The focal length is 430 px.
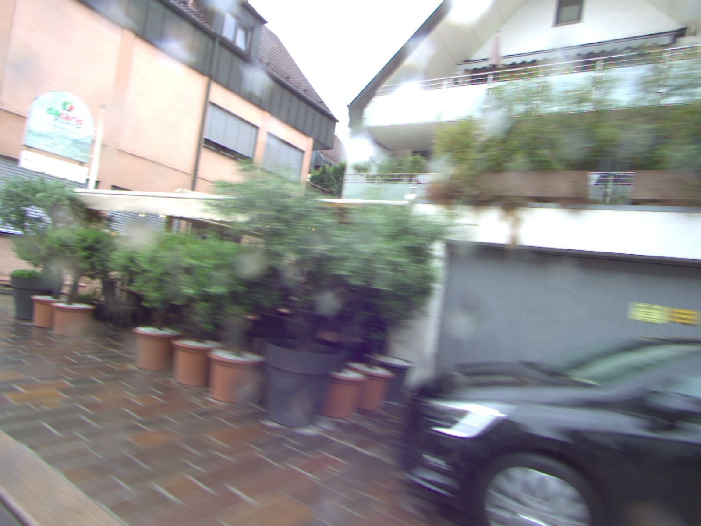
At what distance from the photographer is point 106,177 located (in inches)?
472

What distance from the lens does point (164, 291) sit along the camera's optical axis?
4.75 meters

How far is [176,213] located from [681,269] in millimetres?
6133

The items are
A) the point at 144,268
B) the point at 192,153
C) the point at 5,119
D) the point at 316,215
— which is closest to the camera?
the point at 316,215

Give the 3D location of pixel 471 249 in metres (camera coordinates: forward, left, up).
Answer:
(6.18, -1.71, 0.19)

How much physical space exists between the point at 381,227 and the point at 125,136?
11.3 meters

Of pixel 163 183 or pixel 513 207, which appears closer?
pixel 513 207

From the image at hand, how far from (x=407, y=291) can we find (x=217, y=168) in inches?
458

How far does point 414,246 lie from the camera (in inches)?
167

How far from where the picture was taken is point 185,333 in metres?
8.58

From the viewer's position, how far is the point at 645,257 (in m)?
4.99

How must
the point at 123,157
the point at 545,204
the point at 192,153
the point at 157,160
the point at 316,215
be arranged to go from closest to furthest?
the point at 316,215, the point at 545,204, the point at 123,157, the point at 157,160, the point at 192,153

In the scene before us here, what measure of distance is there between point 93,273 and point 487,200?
246 inches

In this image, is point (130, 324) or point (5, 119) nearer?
point (130, 324)

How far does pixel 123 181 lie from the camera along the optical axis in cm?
1239

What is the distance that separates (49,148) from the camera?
7.80 m

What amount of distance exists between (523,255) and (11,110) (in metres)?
11.6

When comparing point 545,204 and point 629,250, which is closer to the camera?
point 629,250

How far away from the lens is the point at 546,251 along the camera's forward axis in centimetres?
568

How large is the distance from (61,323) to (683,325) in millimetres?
8300

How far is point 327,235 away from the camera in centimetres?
394

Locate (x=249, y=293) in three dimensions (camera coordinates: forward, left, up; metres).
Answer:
(4.46, 1.05, -0.31)

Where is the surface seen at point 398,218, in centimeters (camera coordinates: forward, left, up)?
(436, -49, 43)
